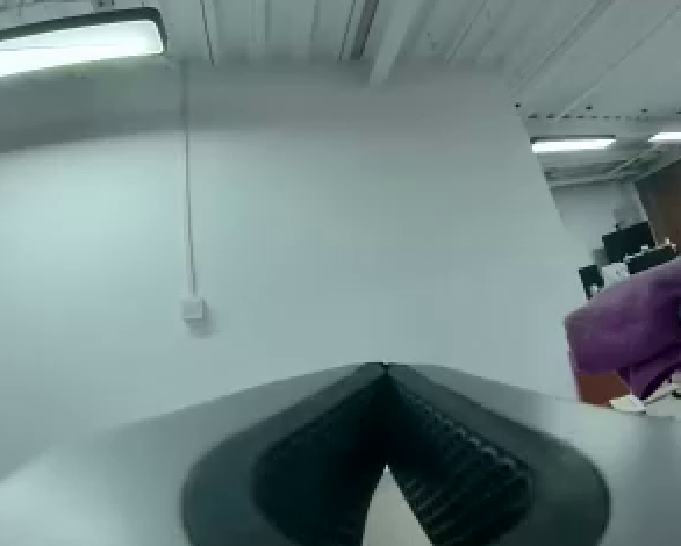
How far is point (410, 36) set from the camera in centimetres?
164.1

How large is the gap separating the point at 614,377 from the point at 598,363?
1.899m

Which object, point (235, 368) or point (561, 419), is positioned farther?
point (235, 368)

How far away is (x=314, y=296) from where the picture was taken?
1507mm

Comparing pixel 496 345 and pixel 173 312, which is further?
pixel 496 345

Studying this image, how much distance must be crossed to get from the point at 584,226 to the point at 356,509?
5895 mm

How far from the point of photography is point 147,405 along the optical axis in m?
1.328

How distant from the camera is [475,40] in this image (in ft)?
5.620

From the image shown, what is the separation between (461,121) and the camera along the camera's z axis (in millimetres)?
1795

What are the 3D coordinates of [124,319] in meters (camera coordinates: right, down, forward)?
(-0.871, 0.216, 1.359)

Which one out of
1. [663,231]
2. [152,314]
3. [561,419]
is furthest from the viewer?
[663,231]

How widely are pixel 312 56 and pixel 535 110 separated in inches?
86.61

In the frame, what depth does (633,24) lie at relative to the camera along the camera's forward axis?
4.956 feet

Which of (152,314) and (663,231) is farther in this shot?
(663,231)

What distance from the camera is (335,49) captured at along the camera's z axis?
66.08 inches

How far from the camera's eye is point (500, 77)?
1938 mm

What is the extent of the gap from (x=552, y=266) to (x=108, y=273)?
7.038 feet

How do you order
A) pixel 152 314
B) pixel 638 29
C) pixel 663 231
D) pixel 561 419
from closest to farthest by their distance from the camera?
1. pixel 561 419
2. pixel 152 314
3. pixel 638 29
4. pixel 663 231

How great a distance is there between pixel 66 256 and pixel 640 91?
4.647 metres

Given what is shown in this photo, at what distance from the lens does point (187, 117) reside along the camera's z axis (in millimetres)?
1532

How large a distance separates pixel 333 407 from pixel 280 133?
1.693 metres

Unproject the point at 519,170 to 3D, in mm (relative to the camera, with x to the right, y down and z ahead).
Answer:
(1046, -570, 1805)

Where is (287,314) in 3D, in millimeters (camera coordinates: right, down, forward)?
(-220, 174, 1475)
